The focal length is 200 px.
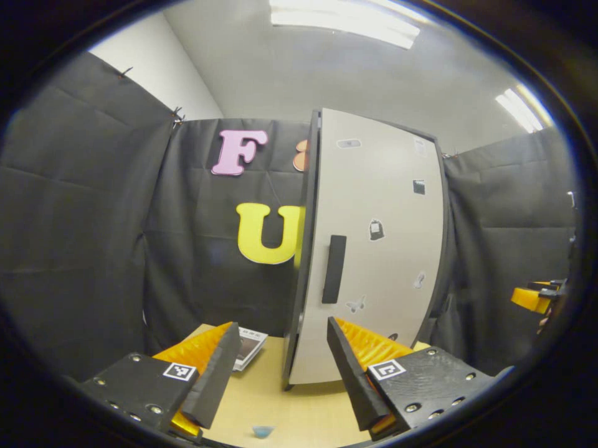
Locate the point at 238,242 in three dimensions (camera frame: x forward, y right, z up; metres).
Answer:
(0.232, -0.073, -0.026)

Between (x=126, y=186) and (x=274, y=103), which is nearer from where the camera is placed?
(x=126, y=186)

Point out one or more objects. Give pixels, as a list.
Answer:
- wooden table (270, 404)

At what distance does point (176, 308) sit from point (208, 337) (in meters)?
0.17

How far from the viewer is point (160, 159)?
0.754 feet

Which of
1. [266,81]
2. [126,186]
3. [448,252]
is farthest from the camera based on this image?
[266,81]

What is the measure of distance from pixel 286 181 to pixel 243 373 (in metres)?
0.26

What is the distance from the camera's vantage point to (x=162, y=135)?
0.755 ft

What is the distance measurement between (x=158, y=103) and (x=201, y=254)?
30.3 cm

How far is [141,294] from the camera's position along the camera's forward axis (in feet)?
0.61

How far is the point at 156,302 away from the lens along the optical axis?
0.20 metres

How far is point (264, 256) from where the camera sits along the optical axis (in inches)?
9.10

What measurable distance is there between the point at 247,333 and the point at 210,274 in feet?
0.31

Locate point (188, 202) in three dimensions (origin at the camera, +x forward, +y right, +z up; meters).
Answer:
(0.234, -0.146, 0.033)

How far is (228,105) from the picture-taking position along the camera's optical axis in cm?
52.2

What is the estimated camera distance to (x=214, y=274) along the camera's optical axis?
225mm

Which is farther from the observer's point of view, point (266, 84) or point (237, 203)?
point (266, 84)

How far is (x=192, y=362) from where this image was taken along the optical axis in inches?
2.52
